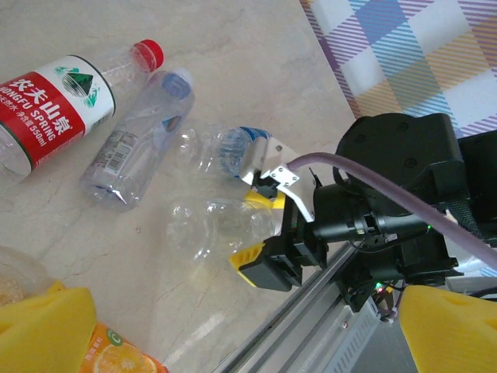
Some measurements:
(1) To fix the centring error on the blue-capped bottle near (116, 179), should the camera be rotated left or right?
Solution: left
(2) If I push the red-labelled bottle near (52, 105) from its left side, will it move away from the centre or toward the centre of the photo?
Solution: toward the centre
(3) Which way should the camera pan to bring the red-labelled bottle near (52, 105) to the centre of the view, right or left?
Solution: left
